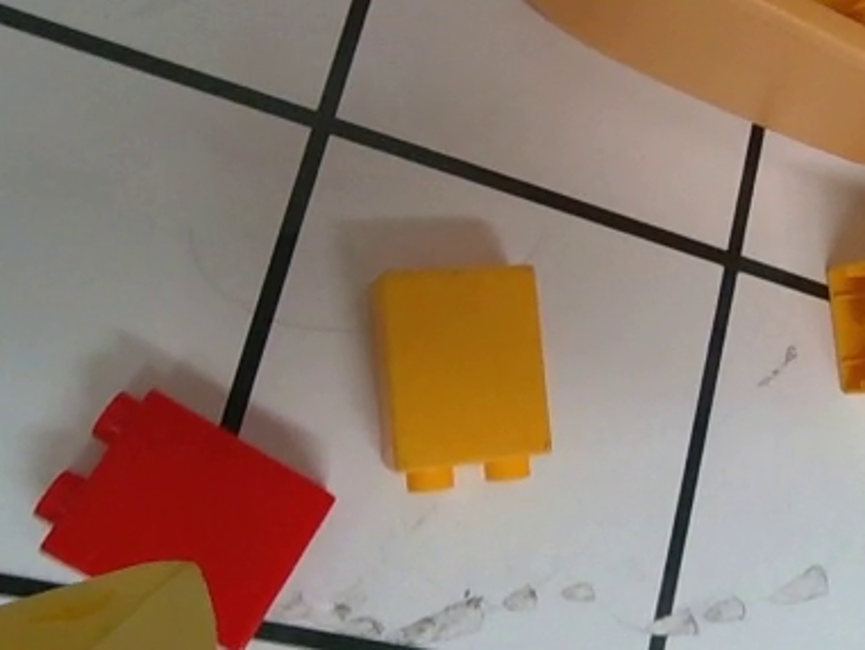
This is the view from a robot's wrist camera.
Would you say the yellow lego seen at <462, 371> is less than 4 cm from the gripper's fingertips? No
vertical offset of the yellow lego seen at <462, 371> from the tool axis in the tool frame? 2.1 cm down
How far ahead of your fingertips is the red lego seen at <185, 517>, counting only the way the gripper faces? 5.2 cm
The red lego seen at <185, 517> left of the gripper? Yes
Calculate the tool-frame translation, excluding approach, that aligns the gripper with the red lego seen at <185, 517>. 6.5 cm left; 3.3 cm down
